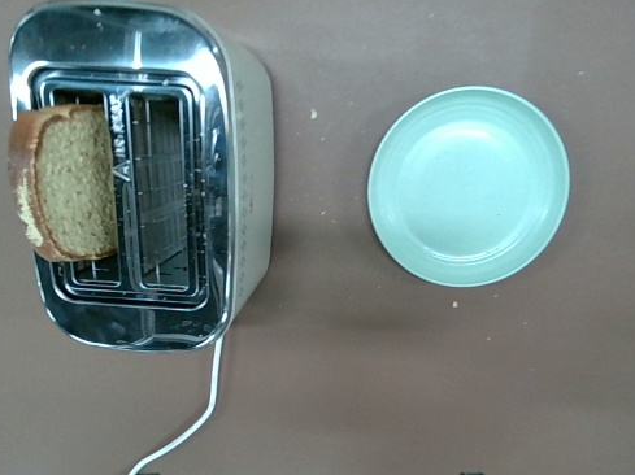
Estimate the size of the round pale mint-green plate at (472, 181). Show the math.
Physical size ≈ 19.8 cm
Edges: (369, 186), (569, 186)
Apparent size = 569 - 369 = 200 px
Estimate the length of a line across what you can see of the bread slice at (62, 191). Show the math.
Physical size ≈ 10.0 cm
Edges: (56, 107), (68, 260)
Apparent size = √((68 - 56)² + (260 - 107)²) = 153 px
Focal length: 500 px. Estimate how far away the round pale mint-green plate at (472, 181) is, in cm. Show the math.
Depth = focal length · physical size / apparent size = 500 · 19.8 / 200 = 49.5 cm
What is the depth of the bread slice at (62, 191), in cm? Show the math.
Depth = focal length · physical size / apparent size = 500 · 10.0 / 153 = 32.7 cm
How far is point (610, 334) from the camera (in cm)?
57.0
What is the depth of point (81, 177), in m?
0.348
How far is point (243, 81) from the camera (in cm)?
37.5
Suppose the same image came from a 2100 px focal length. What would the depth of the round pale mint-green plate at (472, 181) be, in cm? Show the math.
Depth = focal length · physical size / apparent size = 2100 · 19.8 / 200 = 207.9 cm
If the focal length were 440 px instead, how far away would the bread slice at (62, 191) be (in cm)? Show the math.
Depth = focal length · physical size / apparent size = 440 · 10.0 / 153 = 28.8 cm
